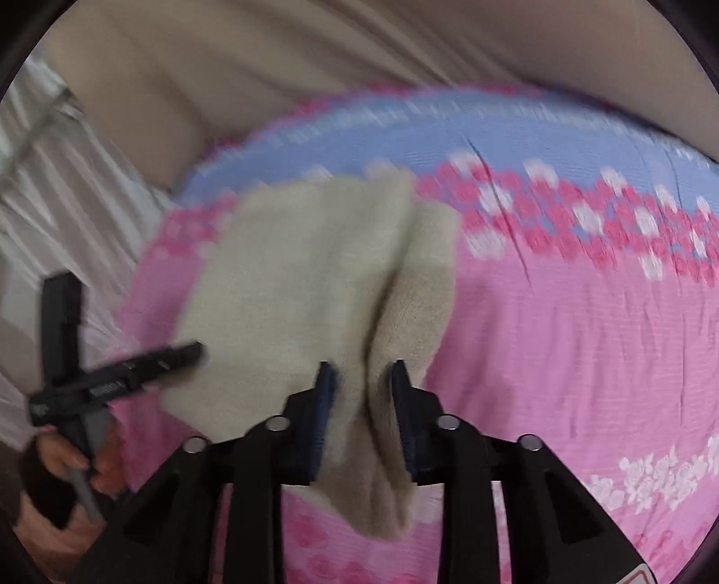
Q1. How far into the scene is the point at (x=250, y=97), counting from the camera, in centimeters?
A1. 41.0 centimeters

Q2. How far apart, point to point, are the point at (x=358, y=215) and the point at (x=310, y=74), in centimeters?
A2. 41.6 centimeters

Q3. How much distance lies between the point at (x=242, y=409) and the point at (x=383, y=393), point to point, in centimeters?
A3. 9.2 centimeters

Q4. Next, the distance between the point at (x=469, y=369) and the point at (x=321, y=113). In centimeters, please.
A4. 43.4 centimeters

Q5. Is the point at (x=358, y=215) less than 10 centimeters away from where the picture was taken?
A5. no

